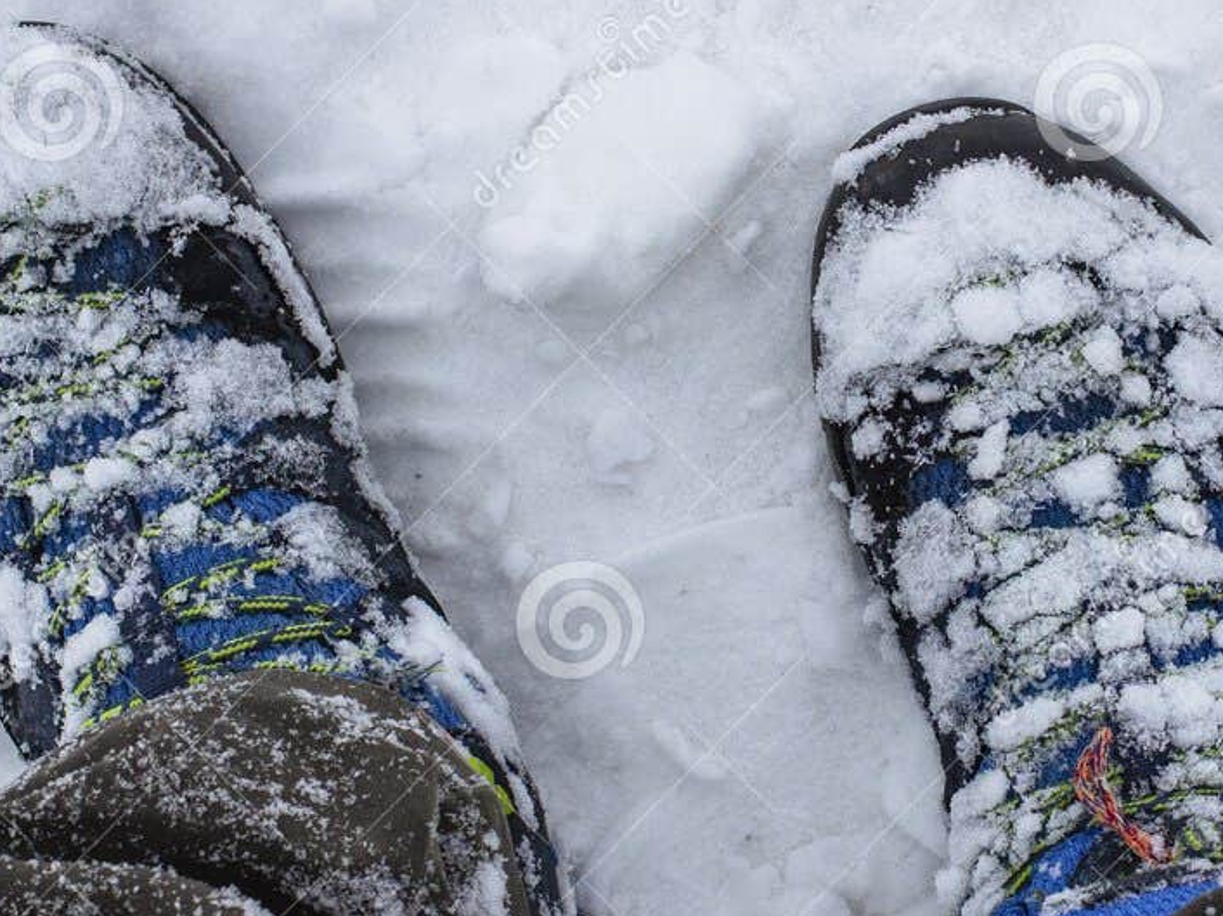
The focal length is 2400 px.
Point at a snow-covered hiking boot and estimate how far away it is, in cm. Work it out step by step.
Position in the image: (1097, 551)
Endpoints: (964, 103), (1196, 892)
Size in the image = sqrt((1196 - 964)^2 + (892 - 103)^2) = 822 px
Actual size: about 20.4 cm
Depth = focal length * actual size / size in the image = 2400 * 20.4 / 822 = 59.6 cm
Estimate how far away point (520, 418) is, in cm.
60.2
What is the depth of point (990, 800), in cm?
57.7
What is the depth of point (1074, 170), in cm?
59.3
